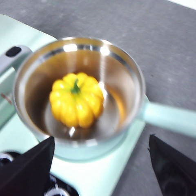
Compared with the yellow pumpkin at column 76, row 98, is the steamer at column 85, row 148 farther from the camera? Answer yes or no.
No
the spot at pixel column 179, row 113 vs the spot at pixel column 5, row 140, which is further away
spot at pixel column 5, row 140
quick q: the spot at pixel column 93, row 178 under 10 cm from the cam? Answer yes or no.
No
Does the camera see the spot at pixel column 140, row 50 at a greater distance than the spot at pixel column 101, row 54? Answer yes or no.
Yes
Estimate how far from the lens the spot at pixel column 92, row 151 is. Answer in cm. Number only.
21.6
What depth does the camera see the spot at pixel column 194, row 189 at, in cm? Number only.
7.1
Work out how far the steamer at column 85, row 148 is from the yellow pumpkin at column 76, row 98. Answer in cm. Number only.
8.1
